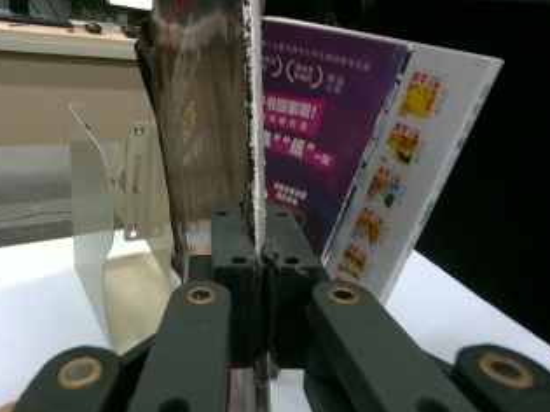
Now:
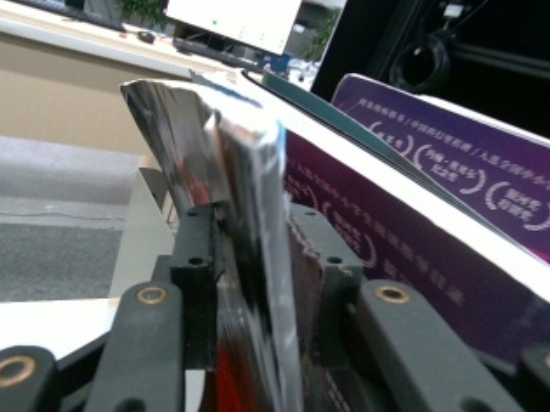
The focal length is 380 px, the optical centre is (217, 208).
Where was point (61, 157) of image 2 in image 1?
[39, 161]
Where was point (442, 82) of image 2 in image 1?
[370, 19]
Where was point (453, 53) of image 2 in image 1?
out of view
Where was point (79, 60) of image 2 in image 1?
[33, 61]
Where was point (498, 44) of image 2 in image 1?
out of view
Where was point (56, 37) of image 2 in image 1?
[7, 43]
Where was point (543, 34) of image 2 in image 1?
out of view
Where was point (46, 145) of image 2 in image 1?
[21, 153]
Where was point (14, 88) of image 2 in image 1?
out of view
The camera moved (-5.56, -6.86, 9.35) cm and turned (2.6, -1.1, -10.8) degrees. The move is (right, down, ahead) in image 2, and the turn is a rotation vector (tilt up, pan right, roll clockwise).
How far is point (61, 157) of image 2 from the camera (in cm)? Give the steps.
Same point in image 1: (39, 161)
Lens distortion: small
Corrected for the turn = (39, 161) rotated by (-2.6, 1.1, 10.8) degrees = (59, 147)
Parallax in y = 147 - 157 = -10 px
Pixels from centre = 147 - 208 = -61 px
Depth = (focal length · move down - pixels from centre · move ahead) / parallax = (380 · (-6.86) - (-61) · 9.35) / (-10) = (-2606.8 - (-570.35)) / (-10) = -2036.45 / (-10) = 203.6 cm
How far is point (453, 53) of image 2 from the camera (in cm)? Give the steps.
Same point in image 1: out of view, so can't triangulate
Depth by eye ≈ 108.6 cm
